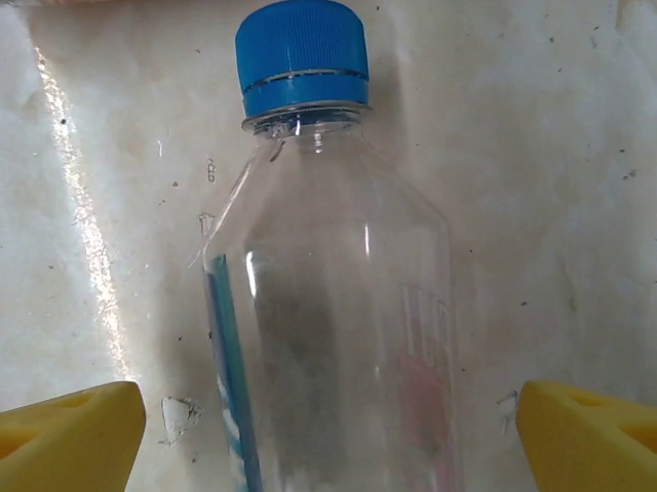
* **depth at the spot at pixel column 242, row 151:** 12.2 cm
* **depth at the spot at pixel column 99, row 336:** 12.4 cm
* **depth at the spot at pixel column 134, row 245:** 12.2 cm
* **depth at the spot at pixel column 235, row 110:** 12.0 cm
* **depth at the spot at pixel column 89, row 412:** 7.6 cm
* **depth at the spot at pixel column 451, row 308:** 13.8 cm
